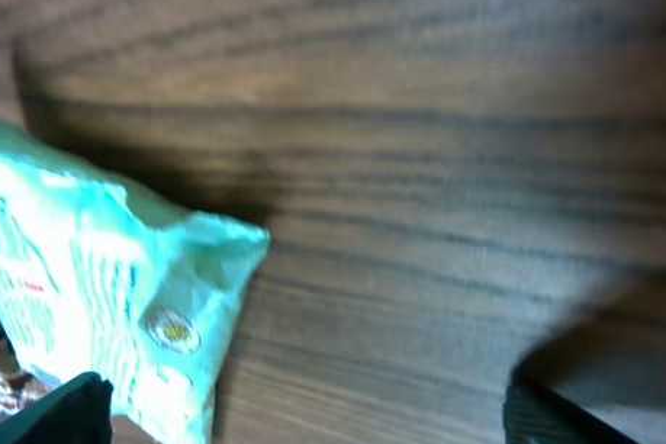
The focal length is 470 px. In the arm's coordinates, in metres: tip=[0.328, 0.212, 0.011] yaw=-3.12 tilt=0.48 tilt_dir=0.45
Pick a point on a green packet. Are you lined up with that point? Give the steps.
Green packet: pixel (119, 270)
Spot straight below the gripper: (356, 333)
Offset right in the picture ≈ -0.047 m
Offset up in the picture ≈ 0.019 m
Picture right, in the arm's axes = (cos(yaw), sin(yaw)) = (cos(-3.12), sin(-3.12)) = (-1.000, -0.022)
Picture up, in the arm's axes = (-sin(yaw), cos(yaw)) = (0.022, -1.000)
Move = offset right · picture right + offset up · picture up = -0.047 · (-1.000, -0.022) + 0.019 · (0.022, -1.000) = (0.047, -0.018) m
Goal = tip + move = (0.328, 0.212) + (0.047, -0.018) = (0.375, 0.194) m
Length of the move = √(0.047² + (-0.018)²) = 0.050 m
Lined up (within 0.02 m)? 0.050 ≥ 0.02, so no
